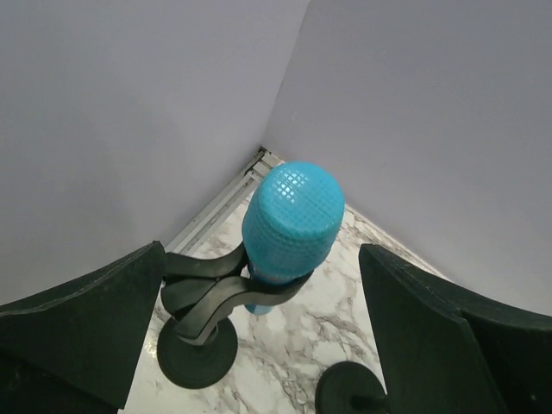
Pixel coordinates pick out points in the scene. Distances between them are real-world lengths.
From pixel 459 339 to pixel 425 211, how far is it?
0.545m

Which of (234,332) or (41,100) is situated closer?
(41,100)

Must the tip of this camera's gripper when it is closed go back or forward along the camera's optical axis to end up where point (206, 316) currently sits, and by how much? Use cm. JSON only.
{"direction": "forward", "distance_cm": 4.0}

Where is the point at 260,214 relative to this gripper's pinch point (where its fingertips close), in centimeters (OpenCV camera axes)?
(-0.1, -1.7, -0.9)

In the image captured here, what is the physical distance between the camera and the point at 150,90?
0.925ft

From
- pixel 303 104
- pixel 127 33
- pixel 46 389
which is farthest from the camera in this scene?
pixel 303 104

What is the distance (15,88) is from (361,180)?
515 mm

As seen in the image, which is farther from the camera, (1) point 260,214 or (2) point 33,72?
(2) point 33,72

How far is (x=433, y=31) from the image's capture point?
387mm

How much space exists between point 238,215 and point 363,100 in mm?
274

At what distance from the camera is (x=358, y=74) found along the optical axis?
0.475 metres

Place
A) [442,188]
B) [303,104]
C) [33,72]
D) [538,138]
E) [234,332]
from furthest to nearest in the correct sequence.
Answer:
[303,104] > [442,188] > [234,332] > [538,138] > [33,72]

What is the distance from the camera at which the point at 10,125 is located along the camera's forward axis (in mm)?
193

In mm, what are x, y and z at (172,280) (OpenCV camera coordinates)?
(-62, 41, 197)

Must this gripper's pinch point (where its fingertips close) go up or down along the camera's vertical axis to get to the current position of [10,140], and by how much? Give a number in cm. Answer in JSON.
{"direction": "up", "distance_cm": 6.1}

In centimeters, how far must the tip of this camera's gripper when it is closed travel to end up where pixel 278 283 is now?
5.3

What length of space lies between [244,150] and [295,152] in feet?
0.328

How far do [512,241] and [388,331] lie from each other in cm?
51.9

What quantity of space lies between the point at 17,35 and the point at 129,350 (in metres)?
0.165

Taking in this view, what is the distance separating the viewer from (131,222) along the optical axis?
0.406m

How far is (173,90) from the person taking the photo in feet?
1.022

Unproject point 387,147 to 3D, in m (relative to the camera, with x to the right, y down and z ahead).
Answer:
(0.172, -0.101, 0.530)

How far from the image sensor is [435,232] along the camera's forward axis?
1.944ft

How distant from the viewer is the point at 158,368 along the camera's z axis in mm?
448

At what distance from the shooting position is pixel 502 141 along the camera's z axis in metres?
0.427

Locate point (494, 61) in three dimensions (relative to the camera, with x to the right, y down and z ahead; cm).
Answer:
(24.2, -16.7, 37.4)

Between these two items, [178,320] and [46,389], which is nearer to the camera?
[46,389]
